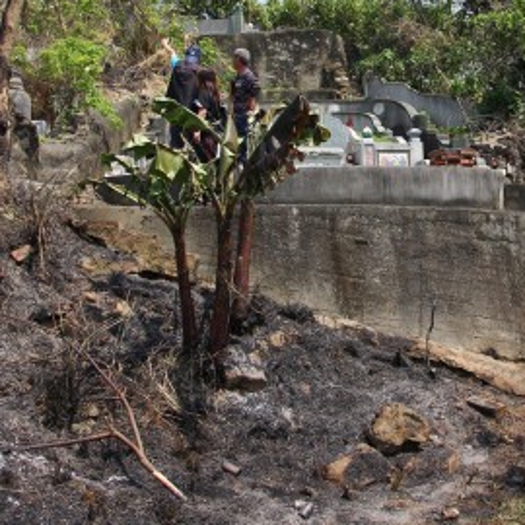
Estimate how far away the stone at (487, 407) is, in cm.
1016.4
